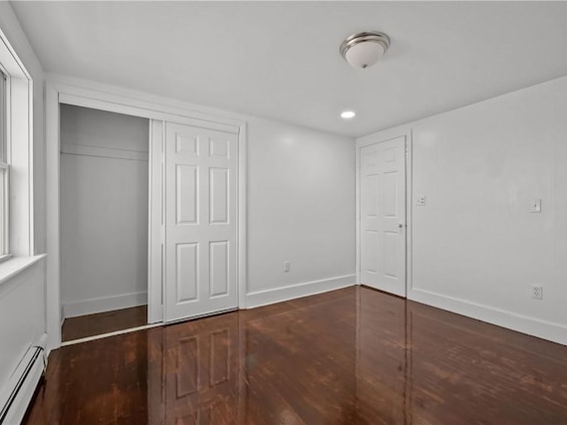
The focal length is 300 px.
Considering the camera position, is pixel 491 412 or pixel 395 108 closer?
pixel 491 412

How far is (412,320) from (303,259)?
1.51m

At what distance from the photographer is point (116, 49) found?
2142 mm

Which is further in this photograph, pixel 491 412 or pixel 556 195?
pixel 556 195

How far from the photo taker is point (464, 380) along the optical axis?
193 centimetres

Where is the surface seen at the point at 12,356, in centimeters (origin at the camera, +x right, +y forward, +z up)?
(-146, 167, -78)

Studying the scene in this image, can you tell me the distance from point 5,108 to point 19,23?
1.77 ft

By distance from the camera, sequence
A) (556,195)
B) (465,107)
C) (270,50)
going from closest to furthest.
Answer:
(270,50)
(556,195)
(465,107)

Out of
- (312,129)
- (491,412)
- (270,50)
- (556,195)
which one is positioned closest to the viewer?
(491,412)

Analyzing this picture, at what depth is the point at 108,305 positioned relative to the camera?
3461 mm

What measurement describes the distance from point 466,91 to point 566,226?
1472mm

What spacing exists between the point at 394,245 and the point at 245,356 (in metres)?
2.48

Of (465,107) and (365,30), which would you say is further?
(465,107)

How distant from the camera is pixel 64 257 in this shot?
327 cm

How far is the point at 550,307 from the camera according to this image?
2510 millimetres

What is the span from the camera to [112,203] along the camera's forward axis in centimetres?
351

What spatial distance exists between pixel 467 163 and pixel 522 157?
0.49 meters

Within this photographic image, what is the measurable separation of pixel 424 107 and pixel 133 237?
144 inches

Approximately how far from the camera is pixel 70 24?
1888 millimetres

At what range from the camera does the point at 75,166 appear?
330 cm

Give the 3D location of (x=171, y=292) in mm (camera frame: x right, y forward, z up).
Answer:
(-1128, 3075, -811)

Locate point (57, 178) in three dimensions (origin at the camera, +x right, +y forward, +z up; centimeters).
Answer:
(-186, 254, 28)

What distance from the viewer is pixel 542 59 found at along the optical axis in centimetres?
215
